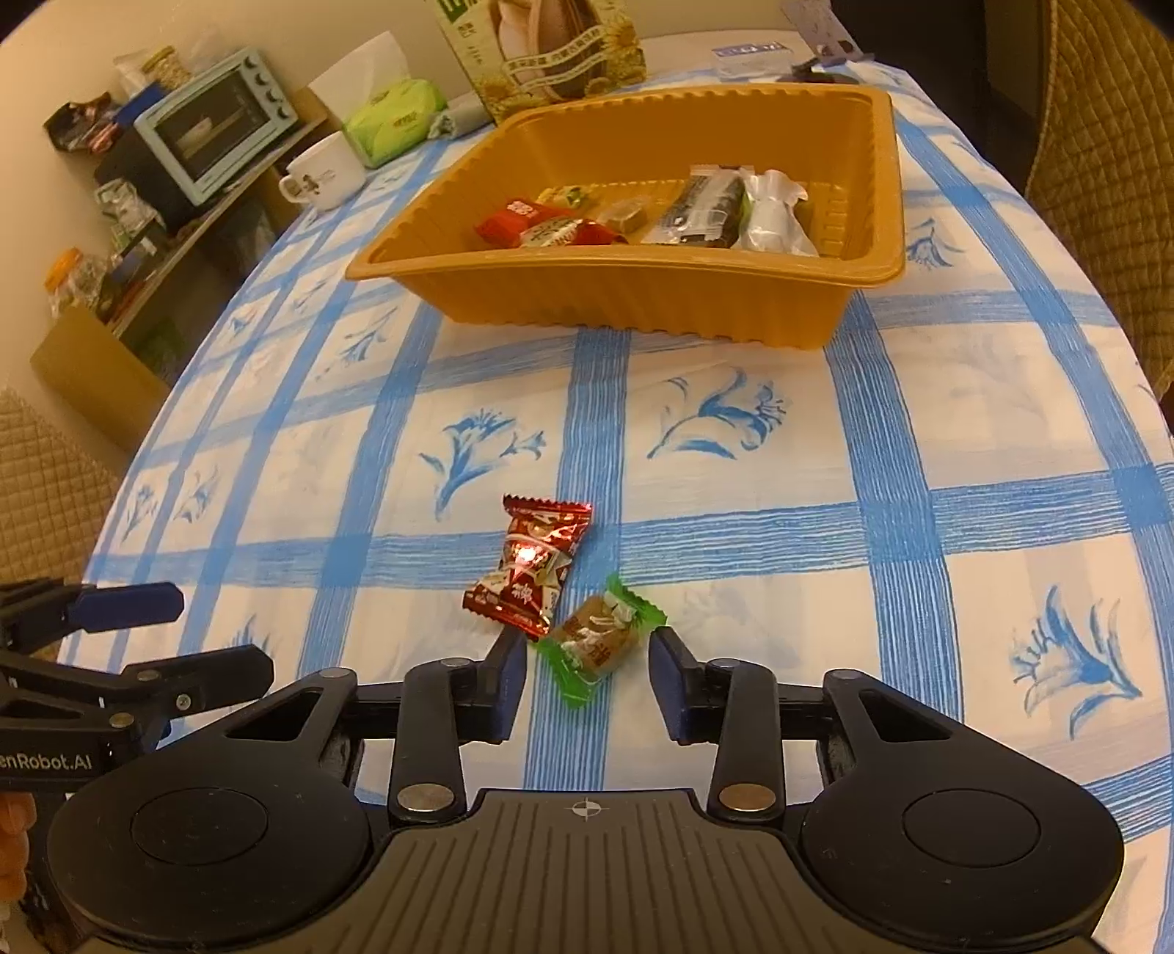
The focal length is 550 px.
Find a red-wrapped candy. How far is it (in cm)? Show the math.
Position in the image: (519, 594)
Edge pixels: (502, 621), (552, 501)
Size in pixels = √((552 − 502)² + (621 − 501)²) = 130 px
Physical size ≈ 4.9 cm
Distance from the camera = focal length × physical size / size in pixels = 550 × 4.9 / 130 = 20.7 cm
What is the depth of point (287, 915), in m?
0.034
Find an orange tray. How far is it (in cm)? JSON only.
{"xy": [833, 137], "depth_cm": 25.6}
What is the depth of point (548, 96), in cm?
48.4
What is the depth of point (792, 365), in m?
0.220
